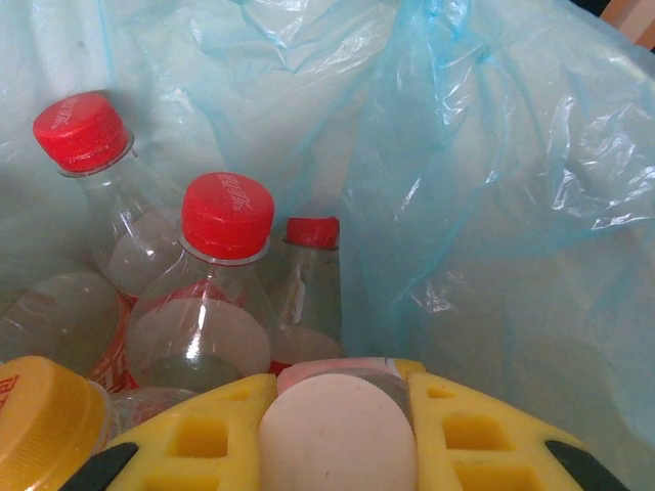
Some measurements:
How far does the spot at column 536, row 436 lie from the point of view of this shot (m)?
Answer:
0.063 m
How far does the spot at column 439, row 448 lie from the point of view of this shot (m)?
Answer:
0.061 m
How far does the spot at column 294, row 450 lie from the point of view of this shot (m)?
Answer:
0.060 m
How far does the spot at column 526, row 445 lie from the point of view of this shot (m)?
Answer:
0.060 m
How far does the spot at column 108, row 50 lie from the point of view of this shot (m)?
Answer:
0.144 m
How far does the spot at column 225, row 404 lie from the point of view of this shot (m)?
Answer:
0.076 m
